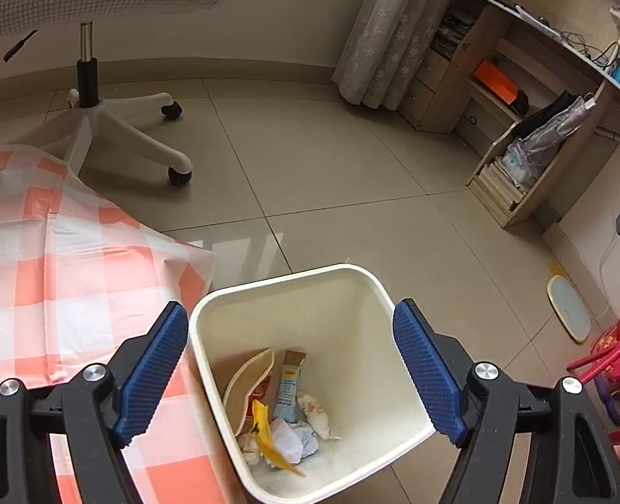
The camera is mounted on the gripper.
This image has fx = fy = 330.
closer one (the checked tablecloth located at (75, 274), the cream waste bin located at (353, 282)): checked tablecloth
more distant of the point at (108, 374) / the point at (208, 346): point at (208, 346)
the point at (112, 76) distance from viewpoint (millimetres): 929
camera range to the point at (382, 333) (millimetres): 386
